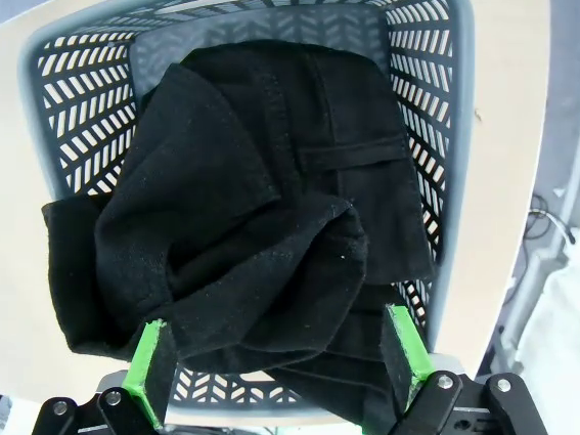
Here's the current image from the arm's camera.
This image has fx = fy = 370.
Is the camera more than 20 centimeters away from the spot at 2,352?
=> Yes.
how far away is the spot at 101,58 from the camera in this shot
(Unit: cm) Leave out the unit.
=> 21.7
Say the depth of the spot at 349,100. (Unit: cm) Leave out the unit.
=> 20.2
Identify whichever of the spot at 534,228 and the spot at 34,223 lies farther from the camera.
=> spot at 534,228
